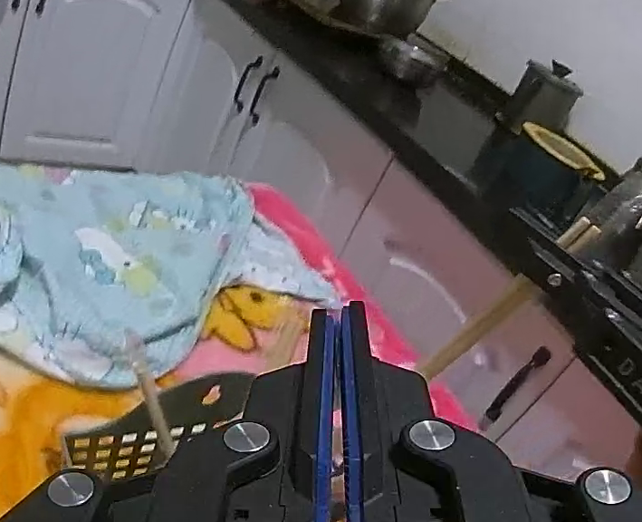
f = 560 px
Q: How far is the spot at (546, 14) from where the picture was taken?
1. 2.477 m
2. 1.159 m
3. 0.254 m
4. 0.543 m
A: 2
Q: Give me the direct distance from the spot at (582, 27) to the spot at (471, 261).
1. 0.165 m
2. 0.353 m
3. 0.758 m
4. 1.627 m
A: 3
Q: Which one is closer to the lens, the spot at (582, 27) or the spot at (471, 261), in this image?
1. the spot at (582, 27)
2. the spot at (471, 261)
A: 2
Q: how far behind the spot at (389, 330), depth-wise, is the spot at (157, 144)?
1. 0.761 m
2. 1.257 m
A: 1
